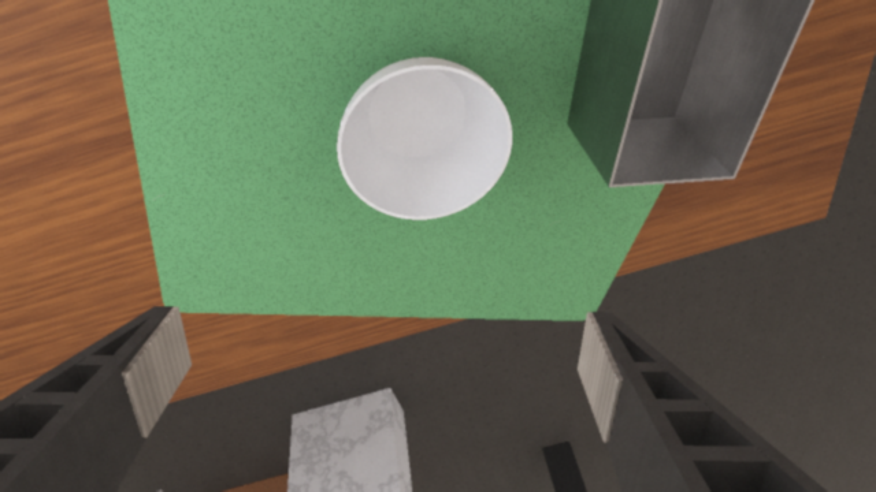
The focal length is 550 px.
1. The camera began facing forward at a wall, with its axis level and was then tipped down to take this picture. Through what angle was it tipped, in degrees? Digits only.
48
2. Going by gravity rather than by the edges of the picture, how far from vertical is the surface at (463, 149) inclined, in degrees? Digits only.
33
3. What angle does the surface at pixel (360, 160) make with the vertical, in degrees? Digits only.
24
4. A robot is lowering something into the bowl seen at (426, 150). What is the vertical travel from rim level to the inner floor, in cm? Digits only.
5.4
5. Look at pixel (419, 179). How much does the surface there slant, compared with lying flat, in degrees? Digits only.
61
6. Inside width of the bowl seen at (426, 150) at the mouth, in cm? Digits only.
12.2
